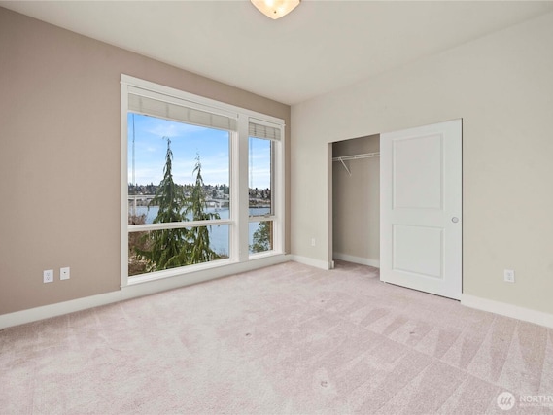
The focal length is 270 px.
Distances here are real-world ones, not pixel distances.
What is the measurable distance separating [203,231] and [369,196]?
2749 millimetres

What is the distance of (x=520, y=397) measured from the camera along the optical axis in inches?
61.7

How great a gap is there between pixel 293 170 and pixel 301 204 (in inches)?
25.5

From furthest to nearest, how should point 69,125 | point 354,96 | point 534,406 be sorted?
point 354,96, point 69,125, point 534,406

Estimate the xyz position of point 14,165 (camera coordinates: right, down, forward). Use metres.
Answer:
(-2.36, -0.37, 2.41)

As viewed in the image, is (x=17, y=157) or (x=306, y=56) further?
(x=306, y=56)

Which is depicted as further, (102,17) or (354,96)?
(354,96)

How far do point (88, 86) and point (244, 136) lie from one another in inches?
79.1

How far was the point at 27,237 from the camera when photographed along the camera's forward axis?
247 centimetres

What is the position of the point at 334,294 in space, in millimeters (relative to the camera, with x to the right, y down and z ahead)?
(688, 1035, 3199)

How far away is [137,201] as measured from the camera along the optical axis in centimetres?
329

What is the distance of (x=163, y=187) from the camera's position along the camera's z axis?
355cm

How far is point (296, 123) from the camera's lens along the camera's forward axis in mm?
4800

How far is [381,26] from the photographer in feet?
8.51

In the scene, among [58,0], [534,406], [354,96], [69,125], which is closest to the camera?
[534,406]

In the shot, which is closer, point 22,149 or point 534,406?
point 534,406

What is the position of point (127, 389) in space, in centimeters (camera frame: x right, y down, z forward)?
(-90, 110, 163)

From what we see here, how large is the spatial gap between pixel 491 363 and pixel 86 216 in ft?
12.1

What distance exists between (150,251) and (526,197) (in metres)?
4.13

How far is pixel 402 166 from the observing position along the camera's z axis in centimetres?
344

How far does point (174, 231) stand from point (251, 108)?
87.2 inches

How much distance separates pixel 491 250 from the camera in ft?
9.05

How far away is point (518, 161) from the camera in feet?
8.51
